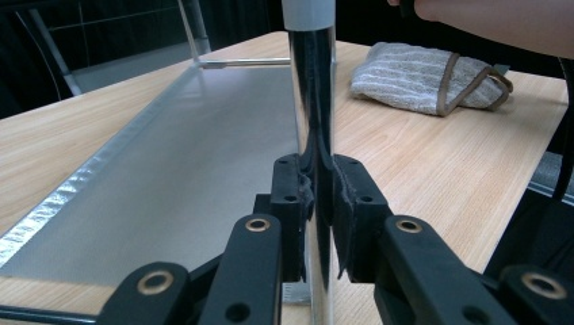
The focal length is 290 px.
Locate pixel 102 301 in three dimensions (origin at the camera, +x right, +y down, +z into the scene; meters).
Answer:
(-0.126, 0.094, 0.198)

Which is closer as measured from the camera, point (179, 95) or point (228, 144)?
point (228, 144)

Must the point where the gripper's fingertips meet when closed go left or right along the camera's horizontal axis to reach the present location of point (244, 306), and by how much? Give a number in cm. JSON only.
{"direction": "left", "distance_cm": 1.7}

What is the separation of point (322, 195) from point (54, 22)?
188.3 centimetres

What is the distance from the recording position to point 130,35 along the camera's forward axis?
5.459 feet

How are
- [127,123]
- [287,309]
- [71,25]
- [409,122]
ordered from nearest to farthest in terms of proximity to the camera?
1. [287,309]
2. [409,122]
3. [127,123]
4. [71,25]

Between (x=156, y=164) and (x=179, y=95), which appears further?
(x=179, y=95)

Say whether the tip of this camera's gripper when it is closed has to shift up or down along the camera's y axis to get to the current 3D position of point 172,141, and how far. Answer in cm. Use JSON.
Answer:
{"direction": "up", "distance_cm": 3.4}

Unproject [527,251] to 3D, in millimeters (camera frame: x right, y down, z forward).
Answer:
(174, 64, 212)

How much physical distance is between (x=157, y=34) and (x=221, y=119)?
1.651 m

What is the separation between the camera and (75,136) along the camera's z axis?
0.385m

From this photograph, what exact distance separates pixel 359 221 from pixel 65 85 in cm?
182.0

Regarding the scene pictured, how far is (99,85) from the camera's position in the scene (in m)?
1.515

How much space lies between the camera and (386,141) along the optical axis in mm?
325

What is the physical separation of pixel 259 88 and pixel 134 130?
0.627 ft

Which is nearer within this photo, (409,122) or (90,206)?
(90,206)

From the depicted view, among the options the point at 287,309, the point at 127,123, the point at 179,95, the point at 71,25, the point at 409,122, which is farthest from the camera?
the point at 71,25

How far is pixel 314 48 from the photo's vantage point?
7.6cm

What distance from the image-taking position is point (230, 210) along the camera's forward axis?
0.258m

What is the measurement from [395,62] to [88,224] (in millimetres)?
398

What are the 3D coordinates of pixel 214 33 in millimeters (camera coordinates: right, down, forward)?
(-522, -929, 2093)

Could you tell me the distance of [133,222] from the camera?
0.254 meters

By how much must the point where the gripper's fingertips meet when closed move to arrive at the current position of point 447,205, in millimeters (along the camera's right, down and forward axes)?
(124, 28, 131)

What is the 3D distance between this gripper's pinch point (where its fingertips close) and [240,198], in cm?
16.5

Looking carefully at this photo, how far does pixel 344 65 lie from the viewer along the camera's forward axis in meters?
0.518

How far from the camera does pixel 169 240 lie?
9.28 inches

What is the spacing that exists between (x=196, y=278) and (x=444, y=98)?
1.218ft
